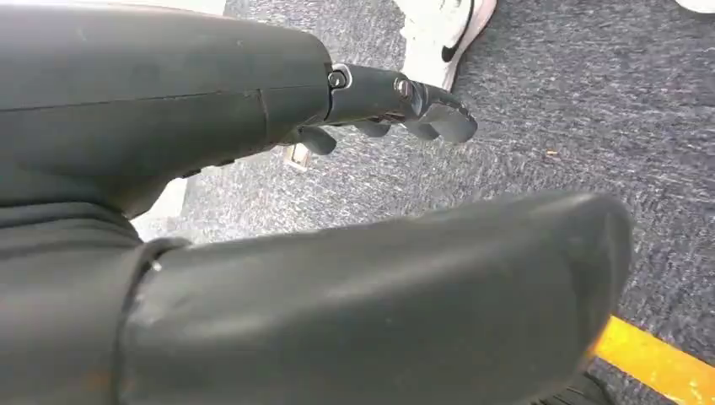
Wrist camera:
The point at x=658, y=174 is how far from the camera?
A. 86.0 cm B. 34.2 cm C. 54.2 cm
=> B.
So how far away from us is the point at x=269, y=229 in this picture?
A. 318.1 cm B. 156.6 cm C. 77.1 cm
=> C.
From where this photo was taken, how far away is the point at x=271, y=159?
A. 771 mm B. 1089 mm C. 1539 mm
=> A.
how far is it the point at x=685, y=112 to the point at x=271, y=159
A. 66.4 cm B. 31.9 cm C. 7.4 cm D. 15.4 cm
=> A.
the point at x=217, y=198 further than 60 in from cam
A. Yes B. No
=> B.
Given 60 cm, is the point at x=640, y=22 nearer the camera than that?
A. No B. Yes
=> B.
